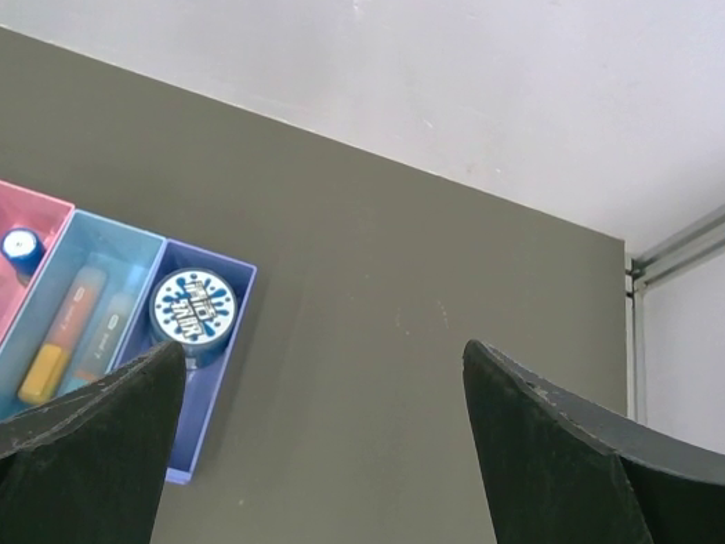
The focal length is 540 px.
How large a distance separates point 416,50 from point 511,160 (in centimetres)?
16.2

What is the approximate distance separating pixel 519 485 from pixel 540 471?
12 mm

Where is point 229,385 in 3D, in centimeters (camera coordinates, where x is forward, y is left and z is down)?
(45.4, 11.3, 9.7)

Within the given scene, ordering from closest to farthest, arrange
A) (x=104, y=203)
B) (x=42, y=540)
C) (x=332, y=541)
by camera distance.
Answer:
(x=42, y=540) → (x=332, y=541) → (x=104, y=203)

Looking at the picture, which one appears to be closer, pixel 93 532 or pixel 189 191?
pixel 93 532

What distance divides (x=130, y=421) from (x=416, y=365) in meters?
0.418

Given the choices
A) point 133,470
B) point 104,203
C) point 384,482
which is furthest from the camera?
point 104,203

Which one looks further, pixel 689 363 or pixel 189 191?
pixel 689 363

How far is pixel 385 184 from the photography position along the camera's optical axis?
1.909ft

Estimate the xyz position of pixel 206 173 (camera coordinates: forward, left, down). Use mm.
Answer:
(530, 155, -98)

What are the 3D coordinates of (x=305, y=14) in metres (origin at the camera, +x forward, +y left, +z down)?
(0.463, 0.049, -0.221)

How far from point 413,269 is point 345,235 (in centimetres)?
7.6

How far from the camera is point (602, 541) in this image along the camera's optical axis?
7.4 centimetres

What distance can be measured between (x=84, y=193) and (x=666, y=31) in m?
0.504

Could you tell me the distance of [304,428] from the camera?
0.457 meters

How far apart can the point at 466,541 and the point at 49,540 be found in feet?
1.460

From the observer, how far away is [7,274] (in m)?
0.440

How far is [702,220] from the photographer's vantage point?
1.896 ft

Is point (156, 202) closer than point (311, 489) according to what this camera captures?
No

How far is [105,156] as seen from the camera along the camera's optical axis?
1.672ft

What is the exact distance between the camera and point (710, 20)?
40.6 cm

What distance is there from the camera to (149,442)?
0.384 ft

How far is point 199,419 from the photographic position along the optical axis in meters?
0.434
